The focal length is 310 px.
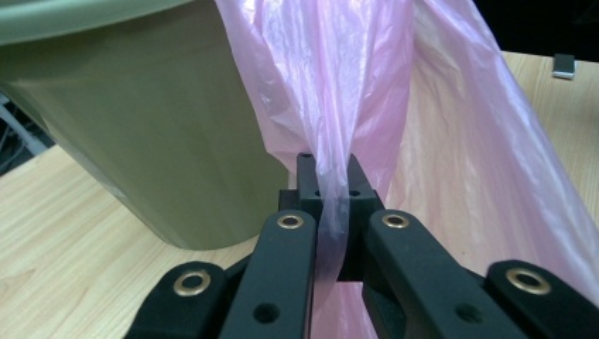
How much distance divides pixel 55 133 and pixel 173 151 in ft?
0.201

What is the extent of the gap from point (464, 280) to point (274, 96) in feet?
0.288

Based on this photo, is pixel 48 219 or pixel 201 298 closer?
pixel 201 298

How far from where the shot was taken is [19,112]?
162.7 centimetres

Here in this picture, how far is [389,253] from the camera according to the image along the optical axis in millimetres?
65

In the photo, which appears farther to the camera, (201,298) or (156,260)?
(156,260)

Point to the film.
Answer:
[339,85]

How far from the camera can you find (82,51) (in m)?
0.122

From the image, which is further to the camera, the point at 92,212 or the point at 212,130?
the point at 92,212

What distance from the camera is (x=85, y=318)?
0.231 metres

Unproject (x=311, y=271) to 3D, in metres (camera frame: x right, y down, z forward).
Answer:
(0.002, 0.020, 0.061)

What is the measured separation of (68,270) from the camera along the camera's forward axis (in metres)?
0.263

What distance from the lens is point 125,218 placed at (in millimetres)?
298

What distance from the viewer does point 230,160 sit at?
0.649 feet

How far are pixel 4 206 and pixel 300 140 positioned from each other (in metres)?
0.392

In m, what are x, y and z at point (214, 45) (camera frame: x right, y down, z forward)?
(-0.040, -0.059, 0.144)

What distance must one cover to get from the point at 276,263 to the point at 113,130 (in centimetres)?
13.9

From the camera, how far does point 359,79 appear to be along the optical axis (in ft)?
0.367
